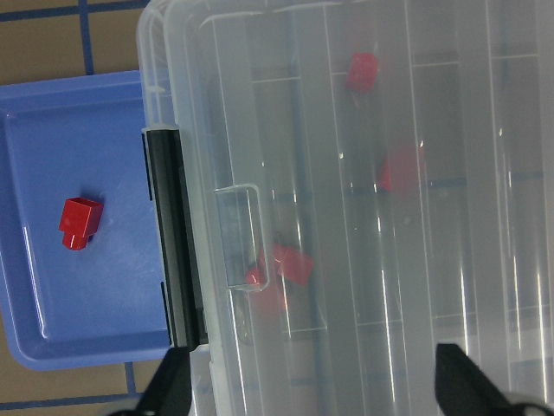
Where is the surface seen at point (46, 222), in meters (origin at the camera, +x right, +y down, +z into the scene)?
(-0.284, 0.018, 0.484)

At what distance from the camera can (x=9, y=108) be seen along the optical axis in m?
0.459

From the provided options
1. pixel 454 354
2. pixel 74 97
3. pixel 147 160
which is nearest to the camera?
pixel 454 354

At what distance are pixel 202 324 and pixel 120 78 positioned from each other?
299 mm

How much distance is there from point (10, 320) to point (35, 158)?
194 millimetres

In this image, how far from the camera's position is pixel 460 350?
0.136 m

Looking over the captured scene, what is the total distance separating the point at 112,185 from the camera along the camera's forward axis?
0.480m

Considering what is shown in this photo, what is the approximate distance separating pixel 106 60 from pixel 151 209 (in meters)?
0.181

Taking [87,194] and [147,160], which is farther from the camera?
[87,194]

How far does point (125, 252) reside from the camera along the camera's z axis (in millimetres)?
489

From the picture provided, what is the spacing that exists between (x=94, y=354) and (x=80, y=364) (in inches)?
0.83

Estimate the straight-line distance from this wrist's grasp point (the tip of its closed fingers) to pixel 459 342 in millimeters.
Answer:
187

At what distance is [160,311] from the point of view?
0.497 m

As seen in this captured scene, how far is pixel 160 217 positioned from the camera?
0.920 ft

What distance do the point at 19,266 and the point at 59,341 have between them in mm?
105

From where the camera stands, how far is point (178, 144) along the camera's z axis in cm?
28.4

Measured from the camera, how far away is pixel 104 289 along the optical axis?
1.619 ft

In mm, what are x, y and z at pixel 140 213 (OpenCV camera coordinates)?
(-169, 8, 484)

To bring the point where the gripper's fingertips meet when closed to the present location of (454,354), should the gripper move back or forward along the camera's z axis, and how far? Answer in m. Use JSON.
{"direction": "back", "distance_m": 0.027}

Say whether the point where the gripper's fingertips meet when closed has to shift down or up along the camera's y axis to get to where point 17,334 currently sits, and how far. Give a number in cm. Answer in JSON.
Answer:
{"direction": "down", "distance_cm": 9.3}

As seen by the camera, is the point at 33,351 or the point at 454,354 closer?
the point at 454,354

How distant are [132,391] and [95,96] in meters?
0.365

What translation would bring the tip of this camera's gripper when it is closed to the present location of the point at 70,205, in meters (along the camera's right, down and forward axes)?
(-0.254, -0.060, 0.300)

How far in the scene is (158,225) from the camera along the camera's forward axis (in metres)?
0.283

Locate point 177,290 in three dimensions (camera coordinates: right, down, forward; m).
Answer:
(-0.073, 0.060, 0.286)

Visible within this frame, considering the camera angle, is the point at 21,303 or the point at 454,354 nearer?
the point at 454,354

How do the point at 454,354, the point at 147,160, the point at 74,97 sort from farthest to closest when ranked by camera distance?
the point at 74,97 → the point at 147,160 → the point at 454,354
